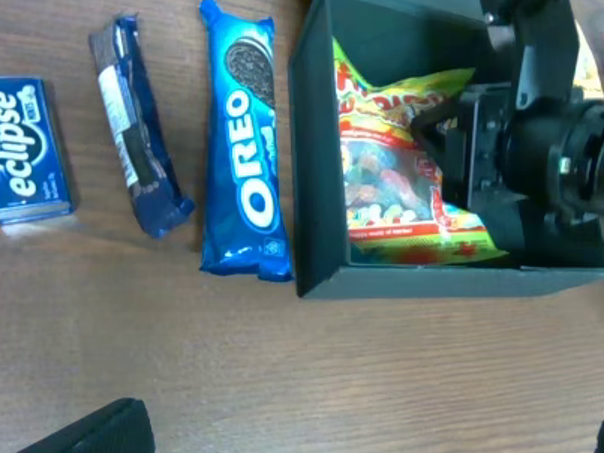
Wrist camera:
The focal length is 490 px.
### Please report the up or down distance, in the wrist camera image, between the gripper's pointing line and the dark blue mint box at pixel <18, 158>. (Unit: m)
0.005m up

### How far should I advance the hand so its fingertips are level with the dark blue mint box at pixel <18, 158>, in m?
0.182m

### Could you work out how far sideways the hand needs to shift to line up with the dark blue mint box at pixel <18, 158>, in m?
0.187m left

